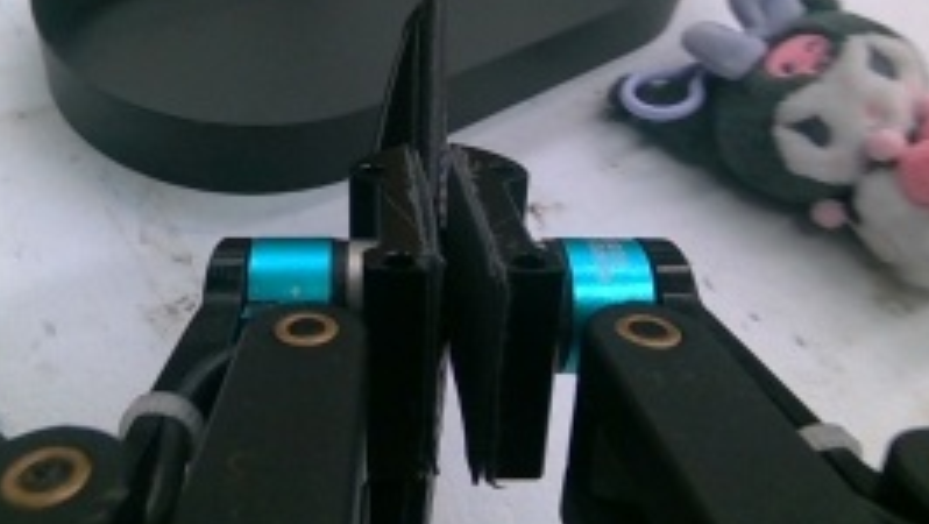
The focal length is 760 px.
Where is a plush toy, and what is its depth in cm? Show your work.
Location: (801, 110)
Edge pixels: (806, 210), (903, 44)
Size in pixels = √((903 - 806)² + (210 - 44)²) = 192 px
Physical size ≈ 5.9 cm
Distance = focal length · physical size / size in pixels = 760 · 5.9 / 192 = 23.4 cm
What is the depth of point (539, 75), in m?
0.287
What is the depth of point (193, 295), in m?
0.219
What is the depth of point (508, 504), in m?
0.186
